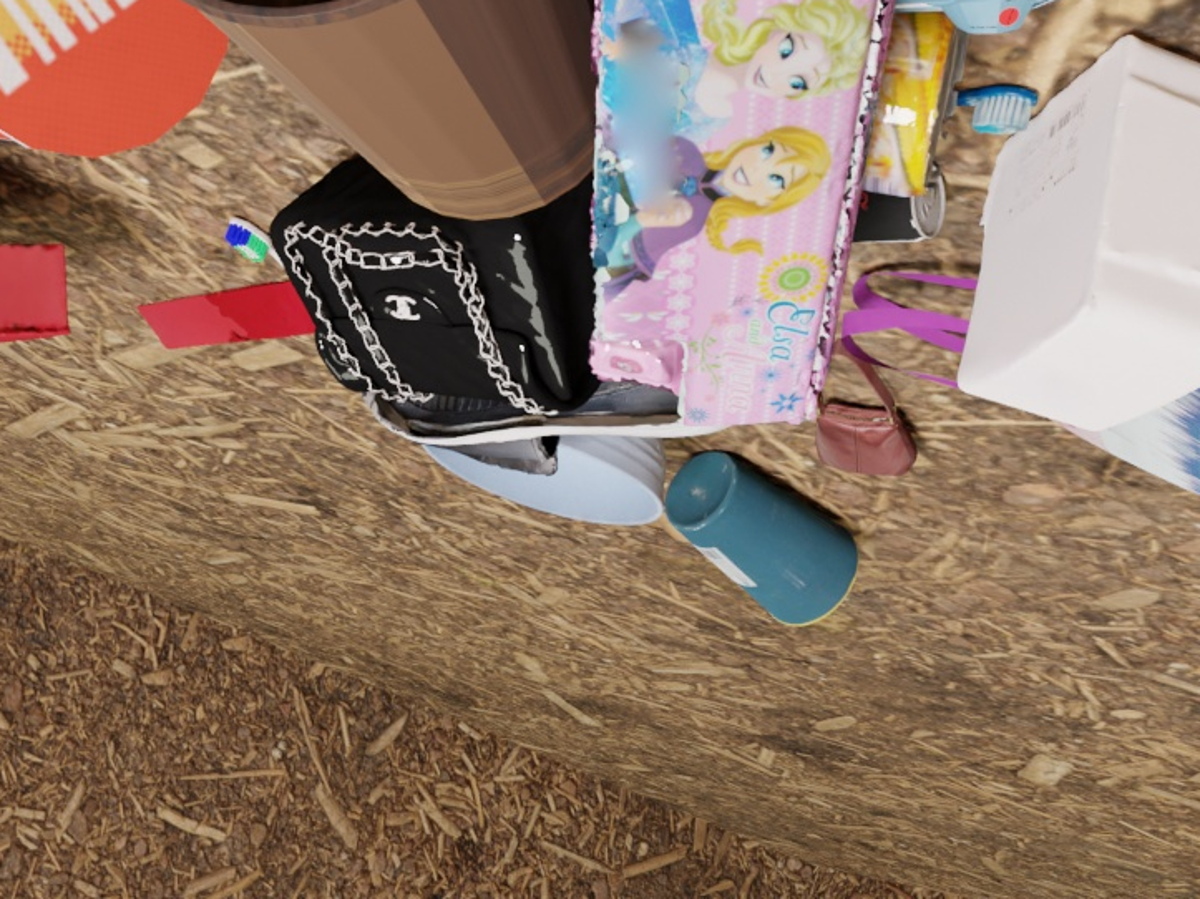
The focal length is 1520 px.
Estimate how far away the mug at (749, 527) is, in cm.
100.1
